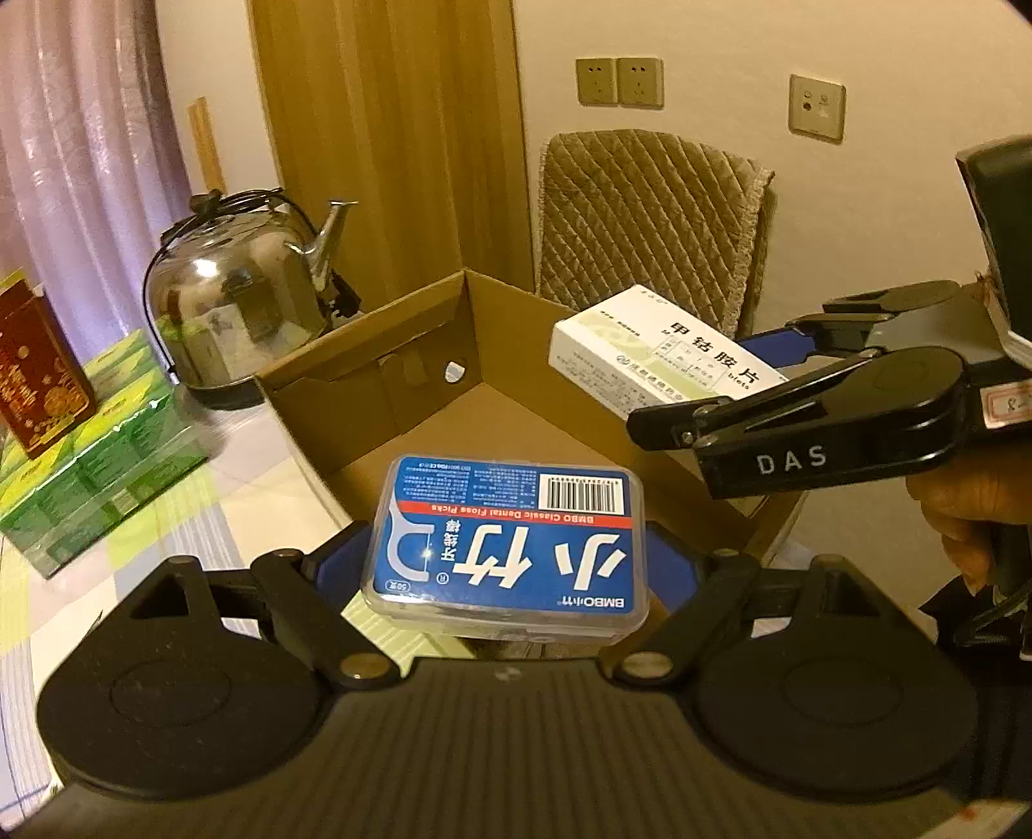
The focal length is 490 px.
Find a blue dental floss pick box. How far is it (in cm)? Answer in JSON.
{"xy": [507, 536], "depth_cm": 13.6}
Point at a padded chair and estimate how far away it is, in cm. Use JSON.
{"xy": [652, 212], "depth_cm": 70.3}
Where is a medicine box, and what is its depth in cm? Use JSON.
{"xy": [652, 351], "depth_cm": 21.4}
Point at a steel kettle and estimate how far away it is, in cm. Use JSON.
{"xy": [239, 303], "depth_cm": 47.8}
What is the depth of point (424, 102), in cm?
67.2
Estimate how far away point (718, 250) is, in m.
0.645
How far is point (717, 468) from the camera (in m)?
0.134
